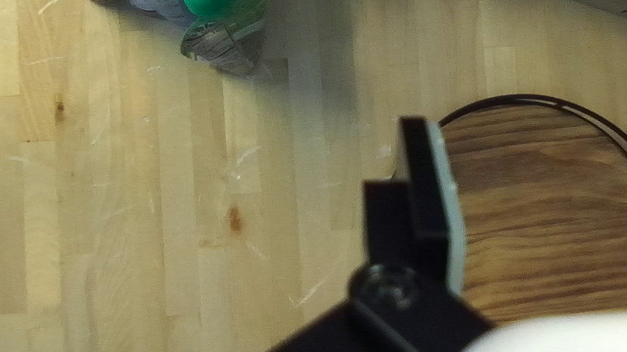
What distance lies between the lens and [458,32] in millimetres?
646

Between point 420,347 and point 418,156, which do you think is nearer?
point 420,347

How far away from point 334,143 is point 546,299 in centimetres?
21.4

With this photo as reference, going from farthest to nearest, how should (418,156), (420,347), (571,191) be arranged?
1. (571,191)
2. (418,156)
3. (420,347)

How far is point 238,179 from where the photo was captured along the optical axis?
0.644 metres

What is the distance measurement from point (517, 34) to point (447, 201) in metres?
0.565

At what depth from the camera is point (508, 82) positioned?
64.4 centimetres

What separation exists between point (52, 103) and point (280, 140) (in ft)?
0.634

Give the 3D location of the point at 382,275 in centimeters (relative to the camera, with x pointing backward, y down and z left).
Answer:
(-10.8, 1.4, -1.0)

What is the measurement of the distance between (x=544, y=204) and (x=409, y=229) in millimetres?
524

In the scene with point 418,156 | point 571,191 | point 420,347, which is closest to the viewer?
point 420,347

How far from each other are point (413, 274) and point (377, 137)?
54.0 centimetres

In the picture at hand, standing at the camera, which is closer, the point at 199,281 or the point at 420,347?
the point at 420,347

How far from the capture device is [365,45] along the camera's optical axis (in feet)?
2.120

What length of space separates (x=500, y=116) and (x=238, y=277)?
25.4 centimetres

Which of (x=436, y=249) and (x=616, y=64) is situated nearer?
(x=436, y=249)

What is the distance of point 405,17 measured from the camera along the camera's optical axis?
64.6cm

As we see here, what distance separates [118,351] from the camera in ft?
2.104

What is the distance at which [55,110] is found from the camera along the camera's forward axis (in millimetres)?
647

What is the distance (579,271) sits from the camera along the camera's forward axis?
0.616 m

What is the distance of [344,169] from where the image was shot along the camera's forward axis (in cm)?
64.4

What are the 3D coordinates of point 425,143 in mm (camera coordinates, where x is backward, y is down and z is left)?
(-131, -6, -19)

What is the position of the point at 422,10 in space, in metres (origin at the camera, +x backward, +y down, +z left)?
(-0.647, -0.142, -0.094)
